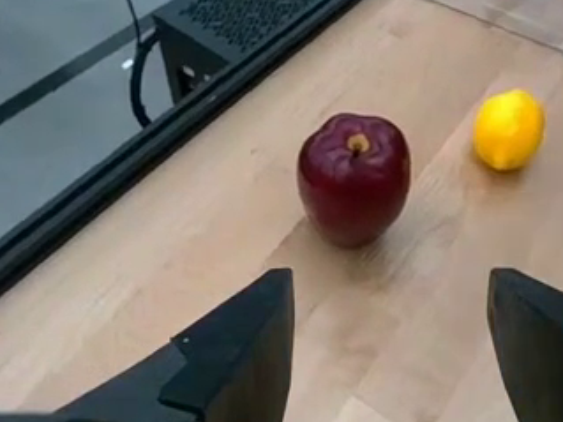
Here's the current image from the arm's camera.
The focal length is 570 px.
Between the lemon and the apple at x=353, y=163, the tinier object in reality is the lemon.
from the camera's view, the lemon is, relative to the apple, on the right.
